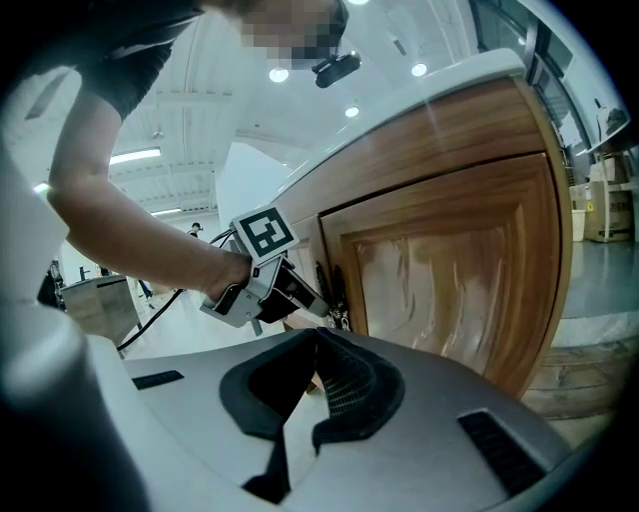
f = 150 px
Q: Camera-to-surface at (x=361, y=252) range in cm?
A: 20 cm
Q: For the log: distance between the surface at (x=361, y=252) and the surface at (x=232, y=264) in cm?
A: 17 cm
Q: Which is closest to the camera between the surface at (x=360, y=157) and the surface at (x=447, y=273)?
A: the surface at (x=447, y=273)
Q: what is the distance from camera to the surface at (x=307, y=240) minus the distance to the surface at (x=352, y=204)
Report lengths in cm.
A: 9 cm
